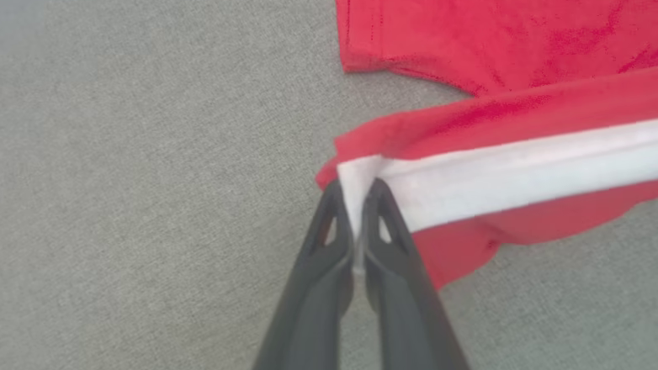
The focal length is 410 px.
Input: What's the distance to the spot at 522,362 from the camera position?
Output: The depth is 0.188m.
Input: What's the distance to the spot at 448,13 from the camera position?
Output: The depth is 0.208m.
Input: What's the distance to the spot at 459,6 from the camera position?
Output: The depth is 0.207m.
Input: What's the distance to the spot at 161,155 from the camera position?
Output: The depth is 0.236m.
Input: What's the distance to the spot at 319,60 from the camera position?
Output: The depth is 0.223m.
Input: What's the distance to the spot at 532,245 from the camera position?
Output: The depth is 0.189m.
